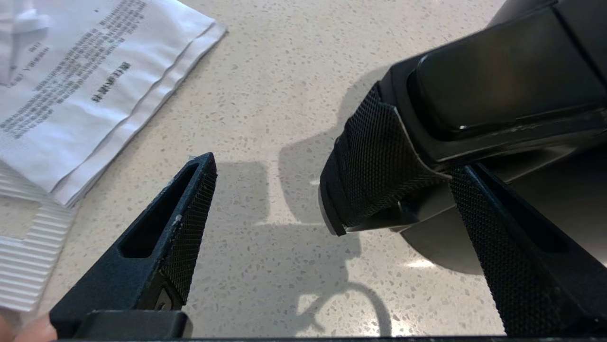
Report the depth value at pixel column 22, row 301. Measure in cm. Number only.

22.7

Report the depth value at pixel column 80, row 23. Measure in cm. Number only.

29.9

Report the depth value at pixel column 448, row 119. Measure in cm. Number only.

8.0

Report the depth value at pixel column 271, row 209. Measure in cm. Number only.

24.7

Report the depth value at pixel column 377, row 293. Measure in cm. Number only.

22.6

Report the depth value at pixel column 266, row 189. Measure in cm. Number only.

25.2

